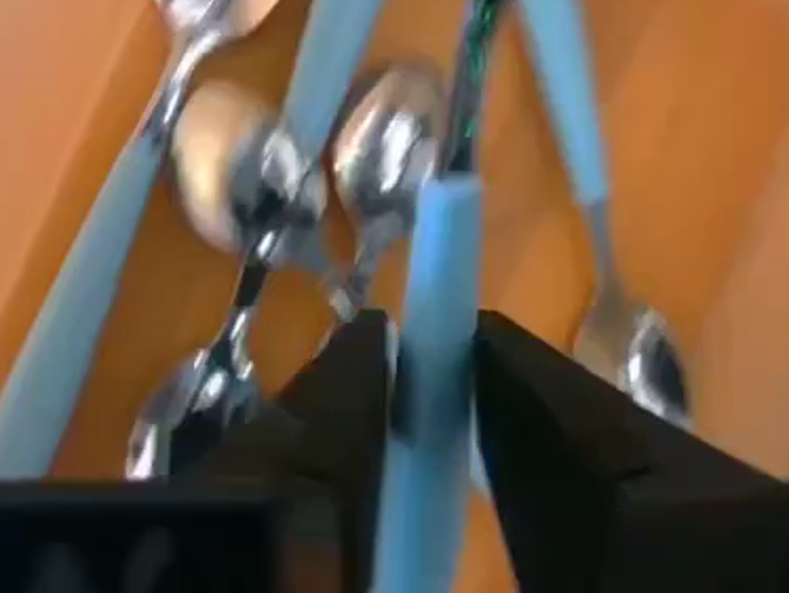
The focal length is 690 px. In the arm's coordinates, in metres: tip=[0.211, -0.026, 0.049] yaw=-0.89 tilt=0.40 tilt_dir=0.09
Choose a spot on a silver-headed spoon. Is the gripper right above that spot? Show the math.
Silver-headed spoon: pixel (439, 245)
Spot straight below the gripper: (432, 338)
Gap right in the image ≈ -0.002 m
Gap up in the image ≈ 0.015 m
Image right, in the arm's axes = (cos(yaw), sin(yaw)) = (cos(-0.89), sin(-0.89)) = (0.629, -0.777)
Image up, in the arm's axes = (-sin(yaw), cos(yaw)) = (0.777, 0.629)
Move = gap right × image right + gap up × image up = -0.002 × (0.629, -0.777) + 0.015 × (0.777, 0.629) = (0.010, 0.011) m
New position = tip + move = (0.211, -0.026) + (0.010, 0.011) = (0.221, -0.015) m
Length of the move = √(0.010² + 0.011²) = 0.015 m
Lined up (within 0.02 m)? 0.015 < 0.02, so yes
